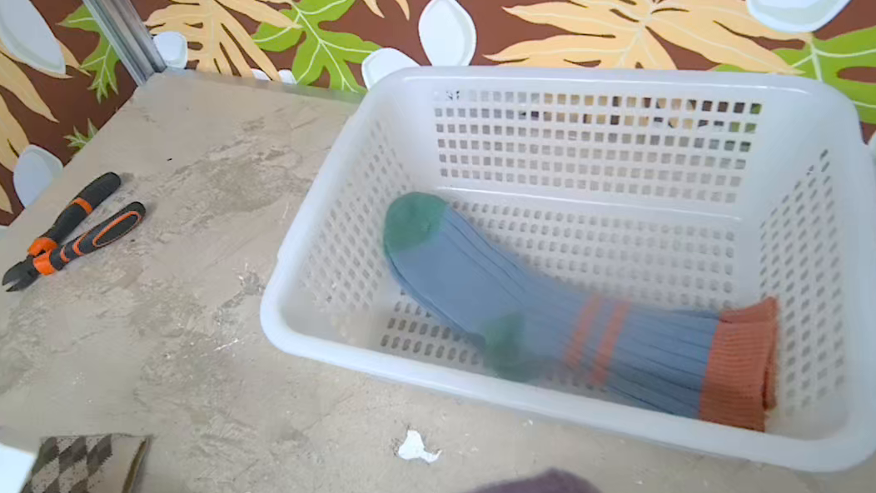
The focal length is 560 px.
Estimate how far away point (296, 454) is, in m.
0.425
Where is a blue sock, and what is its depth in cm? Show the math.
Pixel: (554, 318)
Edge pixels: (386, 261), (772, 380)
Span in the image = sqrt((772 - 386)^2 + (380 - 261)^2) = 404 px
True span ≈ 28.3 cm
Distance from the camera = focal length * true span / span in the image = 560 * 28.3 / 404 = 39.2 cm
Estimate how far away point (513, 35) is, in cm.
54.5
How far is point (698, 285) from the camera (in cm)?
42.7
